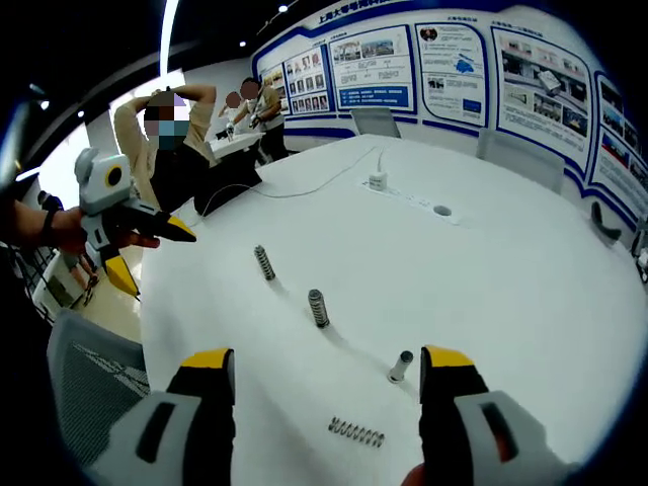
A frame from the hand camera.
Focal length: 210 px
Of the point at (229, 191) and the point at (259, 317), the point at (229, 191) is higher.
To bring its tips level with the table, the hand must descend 9.1 centimetres.
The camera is 21.9 centimetres above the table.
